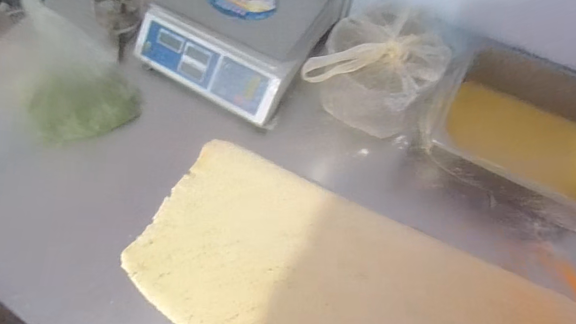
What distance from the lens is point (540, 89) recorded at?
2.244 ft

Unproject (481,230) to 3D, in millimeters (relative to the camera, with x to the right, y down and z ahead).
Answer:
(345, 122, 672)

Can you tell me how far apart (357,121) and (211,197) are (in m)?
0.300

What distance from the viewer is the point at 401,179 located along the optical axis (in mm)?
731

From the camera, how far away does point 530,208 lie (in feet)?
2.030

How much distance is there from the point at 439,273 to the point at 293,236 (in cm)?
23.4

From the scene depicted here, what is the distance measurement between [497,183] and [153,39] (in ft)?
2.330

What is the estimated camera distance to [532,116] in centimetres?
71.0

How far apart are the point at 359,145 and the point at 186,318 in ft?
1.494

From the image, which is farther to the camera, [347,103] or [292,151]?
[292,151]

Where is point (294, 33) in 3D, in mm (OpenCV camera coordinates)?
(10, -242, 653)

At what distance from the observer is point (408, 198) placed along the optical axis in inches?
28.79

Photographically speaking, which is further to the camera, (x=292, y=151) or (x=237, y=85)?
(x=292, y=151)

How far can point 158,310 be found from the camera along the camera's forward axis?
0.551 metres

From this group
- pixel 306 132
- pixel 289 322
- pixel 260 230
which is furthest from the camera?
pixel 306 132

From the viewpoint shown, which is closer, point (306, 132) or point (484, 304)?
point (484, 304)

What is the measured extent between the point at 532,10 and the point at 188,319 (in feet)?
2.918

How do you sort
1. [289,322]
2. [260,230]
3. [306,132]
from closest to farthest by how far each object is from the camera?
[289,322], [260,230], [306,132]

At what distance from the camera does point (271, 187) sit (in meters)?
0.637

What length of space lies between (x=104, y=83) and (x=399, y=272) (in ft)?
2.045

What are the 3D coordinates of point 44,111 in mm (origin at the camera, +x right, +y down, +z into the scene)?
(-467, -97, 638)

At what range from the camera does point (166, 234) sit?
0.594 m

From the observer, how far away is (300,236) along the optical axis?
2.001 ft
